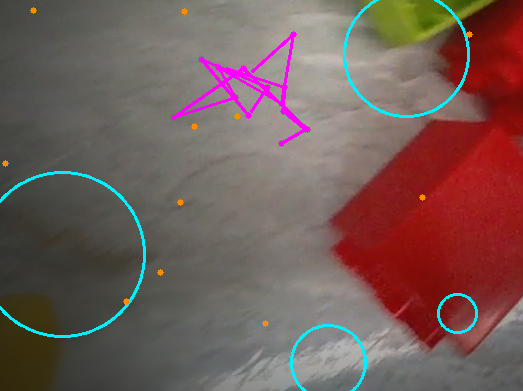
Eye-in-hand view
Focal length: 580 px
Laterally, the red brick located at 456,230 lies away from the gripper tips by 2.8 cm right.
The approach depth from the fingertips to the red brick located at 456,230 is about 2.6 cm.
